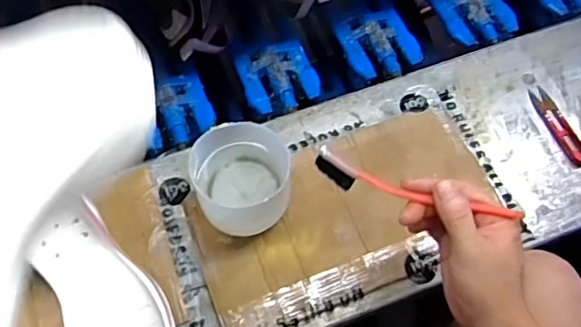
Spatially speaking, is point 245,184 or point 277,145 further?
point 245,184

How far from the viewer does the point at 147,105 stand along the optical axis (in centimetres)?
28.5

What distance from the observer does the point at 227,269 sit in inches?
21.86

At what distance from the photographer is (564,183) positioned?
1.989 ft

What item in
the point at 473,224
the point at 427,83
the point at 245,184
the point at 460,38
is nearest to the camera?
the point at 473,224

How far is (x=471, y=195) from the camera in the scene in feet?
1.47

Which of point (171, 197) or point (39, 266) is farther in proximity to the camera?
point (171, 197)

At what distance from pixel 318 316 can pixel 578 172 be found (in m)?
0.33

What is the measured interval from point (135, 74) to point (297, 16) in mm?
473

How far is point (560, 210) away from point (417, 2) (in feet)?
1.57

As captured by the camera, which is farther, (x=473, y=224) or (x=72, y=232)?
(x=72, y=232)

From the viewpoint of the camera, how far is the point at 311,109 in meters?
0.64

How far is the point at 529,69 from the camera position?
0.66 metres

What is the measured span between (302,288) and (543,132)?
12.87 inches

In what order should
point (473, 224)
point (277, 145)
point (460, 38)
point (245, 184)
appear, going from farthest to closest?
point (460, 38), point (245, 184), point (277, 145), point (473, 224)

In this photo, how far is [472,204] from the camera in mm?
447

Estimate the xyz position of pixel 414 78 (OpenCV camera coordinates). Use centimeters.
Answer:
(14.6, -10.1, 66.0)

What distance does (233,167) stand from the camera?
0.58m

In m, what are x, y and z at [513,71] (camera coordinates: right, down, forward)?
(0.263, -0.109, 0.662)

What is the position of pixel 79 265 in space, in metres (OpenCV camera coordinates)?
(-0.206, 0.100, 0.533)

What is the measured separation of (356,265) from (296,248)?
0.06 metres

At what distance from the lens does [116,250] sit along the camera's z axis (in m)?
0.54

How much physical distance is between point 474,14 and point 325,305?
434mm
